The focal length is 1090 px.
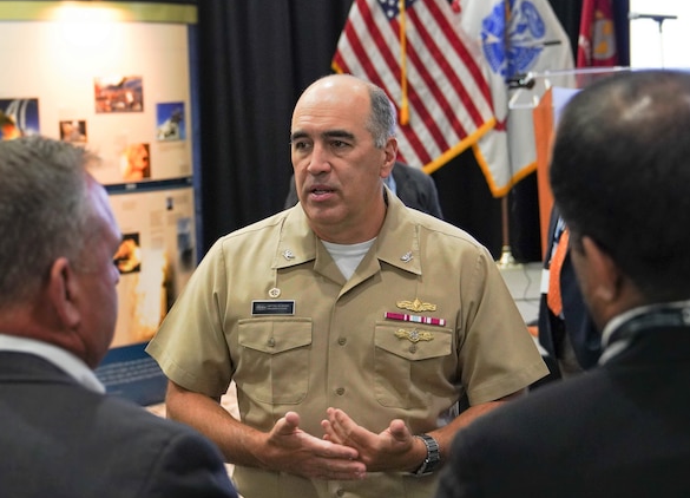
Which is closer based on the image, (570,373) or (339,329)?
(339,329)

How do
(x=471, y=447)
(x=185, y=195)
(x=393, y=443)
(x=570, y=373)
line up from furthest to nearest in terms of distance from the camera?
(x=185, y=195) → (x=570, y=373) → (x=393, y=443) → (x=471, y=447)

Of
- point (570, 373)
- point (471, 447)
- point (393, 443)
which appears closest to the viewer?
point (471, 447)

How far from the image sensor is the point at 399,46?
7.10 m

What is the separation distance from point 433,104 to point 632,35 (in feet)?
4.36

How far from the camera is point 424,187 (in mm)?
4484

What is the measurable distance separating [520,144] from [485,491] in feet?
20.6

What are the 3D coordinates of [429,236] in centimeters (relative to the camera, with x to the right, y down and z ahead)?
(21, -3, 268)

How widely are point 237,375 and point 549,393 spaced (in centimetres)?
146

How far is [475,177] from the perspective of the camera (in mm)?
7784

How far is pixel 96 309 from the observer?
1.42 meters

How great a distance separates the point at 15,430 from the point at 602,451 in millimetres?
679

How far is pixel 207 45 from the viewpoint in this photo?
24.1ft

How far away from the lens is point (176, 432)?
1.31 meters

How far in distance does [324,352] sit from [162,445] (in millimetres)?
1287

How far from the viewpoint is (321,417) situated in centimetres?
252

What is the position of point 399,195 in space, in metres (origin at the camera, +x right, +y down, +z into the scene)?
(0.22, -0.21, 4.35)

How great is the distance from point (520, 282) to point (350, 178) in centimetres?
456

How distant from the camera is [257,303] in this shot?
2.60m

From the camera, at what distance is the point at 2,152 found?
4.55 feet

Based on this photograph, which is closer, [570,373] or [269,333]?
[269,333]

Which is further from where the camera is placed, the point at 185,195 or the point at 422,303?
the point at 185,195

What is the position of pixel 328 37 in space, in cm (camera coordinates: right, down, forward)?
(-11, -146, 753)
